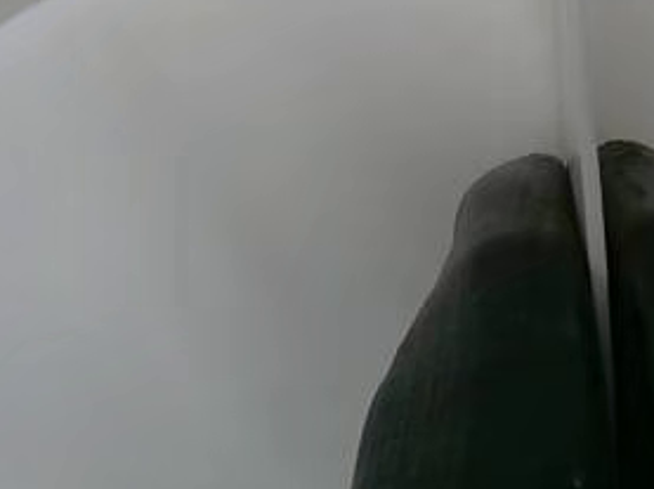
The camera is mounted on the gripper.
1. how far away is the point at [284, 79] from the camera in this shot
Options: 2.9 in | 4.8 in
4.8 in
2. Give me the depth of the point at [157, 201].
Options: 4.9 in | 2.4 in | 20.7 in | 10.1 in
4.9 in
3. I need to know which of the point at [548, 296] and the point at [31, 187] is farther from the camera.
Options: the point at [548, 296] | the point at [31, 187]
the point at [31, 187]
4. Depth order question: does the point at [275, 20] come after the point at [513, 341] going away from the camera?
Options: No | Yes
Yes
